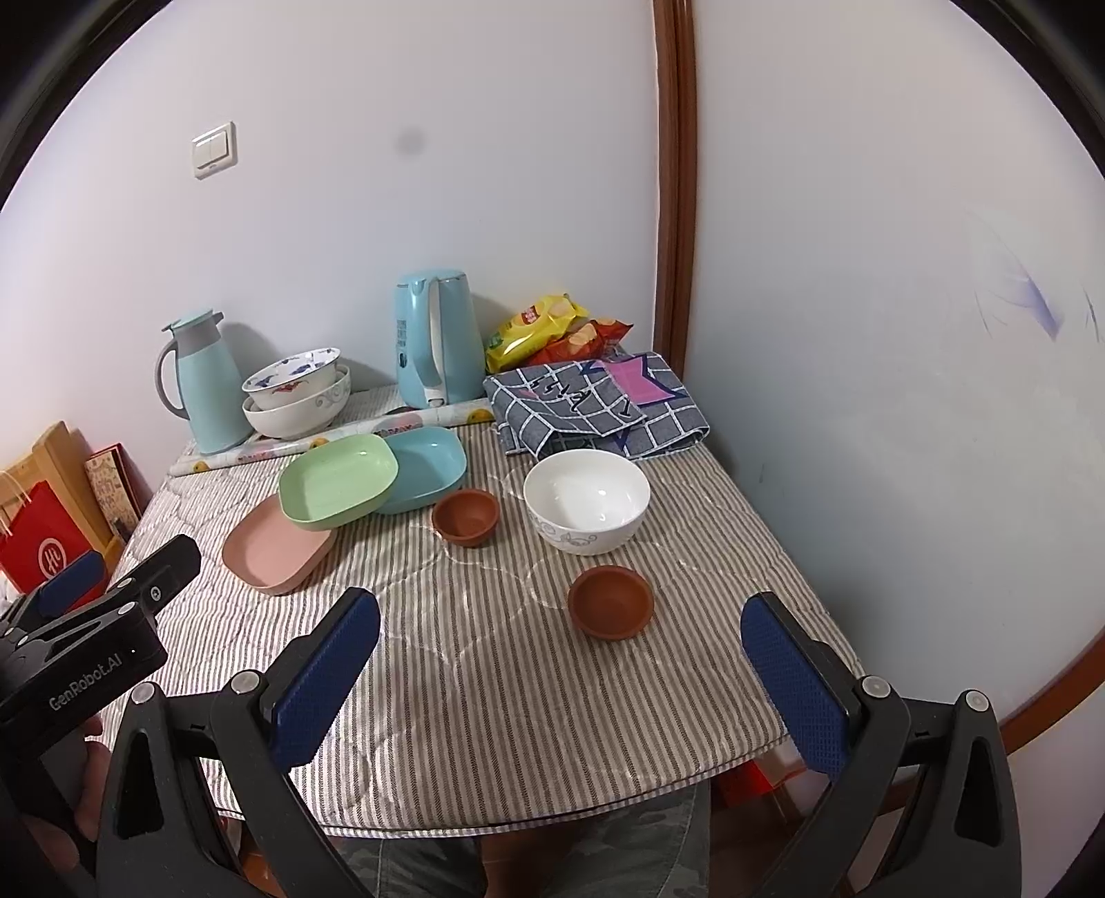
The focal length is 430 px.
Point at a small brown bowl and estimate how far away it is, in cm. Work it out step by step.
Location: (608, 597)
Endpoints: (568, 603), (653, 603)
Size in pixels = 653 - 568 = 85 px
True size: about 7.2 cm
Distance = focal length * true size / size in pixels = 430 * 7.2 / 85 = 36.4 cm
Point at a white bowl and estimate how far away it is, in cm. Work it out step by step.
Location: (585, 497)
Endpoints: (525, 502), (648, 502)
Size in pixels = 648 - 525 = 123 px
True size: about 12.0 cm
Distance = focal length * true size / size in pixels = 430 * 12.0 / 123 = 42.0 cm
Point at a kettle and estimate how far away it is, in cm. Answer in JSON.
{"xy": [439, 347], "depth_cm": 57.3}
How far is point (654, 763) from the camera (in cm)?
25.6
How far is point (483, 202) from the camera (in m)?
0.605
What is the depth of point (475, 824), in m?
0.219
